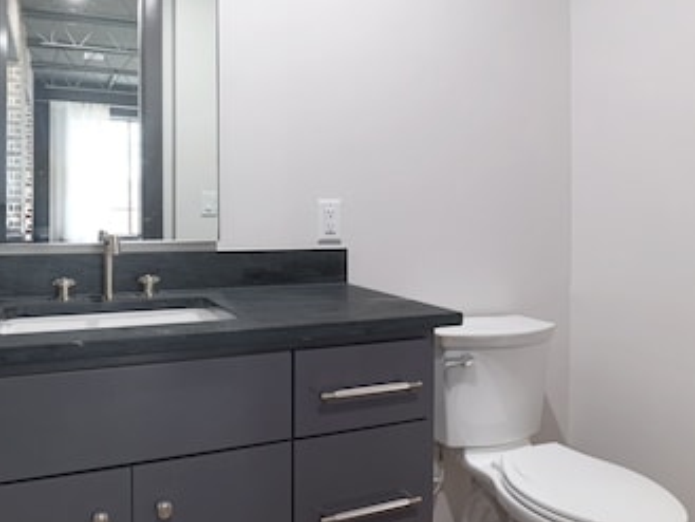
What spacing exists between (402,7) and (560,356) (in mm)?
1342

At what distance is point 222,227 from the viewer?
65.5 inches

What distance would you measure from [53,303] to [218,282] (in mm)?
422

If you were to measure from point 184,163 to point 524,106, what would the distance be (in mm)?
1208

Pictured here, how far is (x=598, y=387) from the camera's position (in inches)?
85.2

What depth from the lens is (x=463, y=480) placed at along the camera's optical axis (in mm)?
2052

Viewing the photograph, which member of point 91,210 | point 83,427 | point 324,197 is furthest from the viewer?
point 324,197

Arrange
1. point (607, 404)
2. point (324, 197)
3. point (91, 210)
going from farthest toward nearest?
point (607, 404), point (324, 197), point (91, 210)

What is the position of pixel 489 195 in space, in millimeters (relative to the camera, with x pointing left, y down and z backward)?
(-475, -224, -2071)

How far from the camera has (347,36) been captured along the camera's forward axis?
1804mm

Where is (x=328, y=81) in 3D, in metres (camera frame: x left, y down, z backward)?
(0.06, -0.53, -1.78)

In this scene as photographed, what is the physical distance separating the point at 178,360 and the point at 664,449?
63.2 inches

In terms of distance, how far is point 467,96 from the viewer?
201 cm

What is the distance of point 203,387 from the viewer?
3.54 feet

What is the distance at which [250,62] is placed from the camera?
1.67m

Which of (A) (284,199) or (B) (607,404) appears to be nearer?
(A) (284,199)

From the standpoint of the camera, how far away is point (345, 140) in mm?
1814

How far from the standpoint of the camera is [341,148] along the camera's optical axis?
5.94 feet

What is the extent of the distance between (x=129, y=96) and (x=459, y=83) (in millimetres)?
1049

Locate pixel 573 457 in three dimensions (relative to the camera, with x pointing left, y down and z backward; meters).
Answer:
(-0.62, 0.54, -1.73)

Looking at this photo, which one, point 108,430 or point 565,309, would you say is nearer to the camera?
point 108,430

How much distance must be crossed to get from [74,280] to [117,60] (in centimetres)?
57

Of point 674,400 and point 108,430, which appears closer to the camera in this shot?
point 108,430
